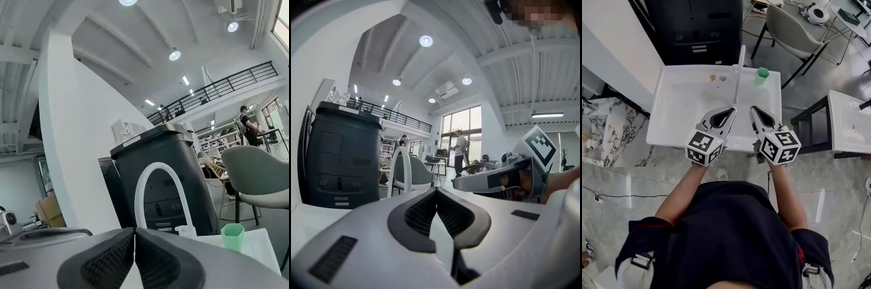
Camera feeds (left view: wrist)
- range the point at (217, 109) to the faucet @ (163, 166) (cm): 556.7
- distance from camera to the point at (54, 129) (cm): 52.2
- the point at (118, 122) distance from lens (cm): 225.7
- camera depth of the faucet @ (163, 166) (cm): 27.5
